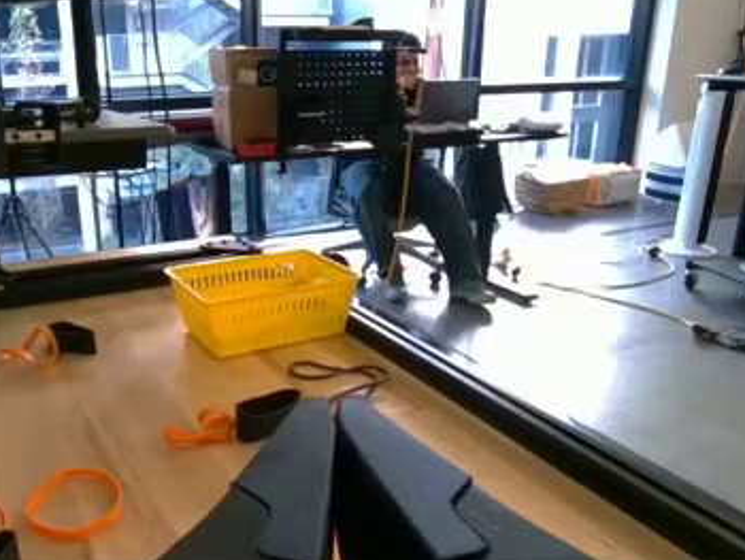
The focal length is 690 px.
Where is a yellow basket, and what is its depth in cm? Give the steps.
Location: (267, 299)
Edge pixels: (184, 314), (354, 288)
Size in pixels = √((354 − 184)² + (314 − 288)²) = 172 px
True size ≈ 15.3 cm
Depth = focal length × true size ÷ size in pixels = 690 × 15.3 ÷ 172 = 61.4 cm
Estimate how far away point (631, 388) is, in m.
2.344
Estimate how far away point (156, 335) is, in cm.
64.2
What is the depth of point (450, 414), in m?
0.492
